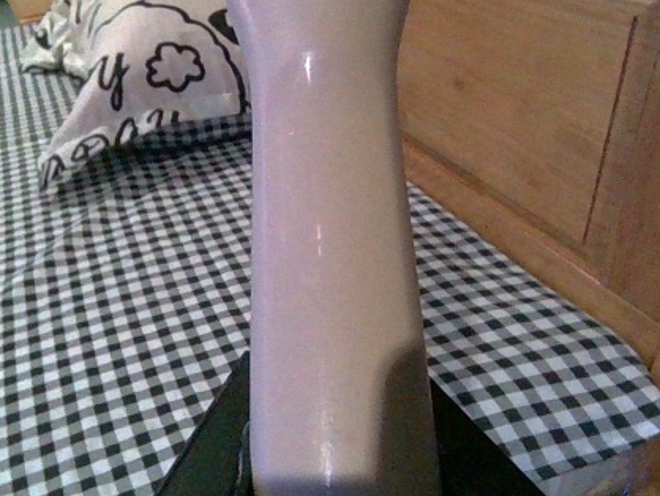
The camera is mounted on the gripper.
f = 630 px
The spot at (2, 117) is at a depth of 93.9 cm.
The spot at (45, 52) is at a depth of 109.8 cm.
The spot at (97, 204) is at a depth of 69.5 cm.
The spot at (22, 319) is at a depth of 52.8 cm.
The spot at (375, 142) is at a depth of 9.1 cm.
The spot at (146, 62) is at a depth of 72.5 cm.
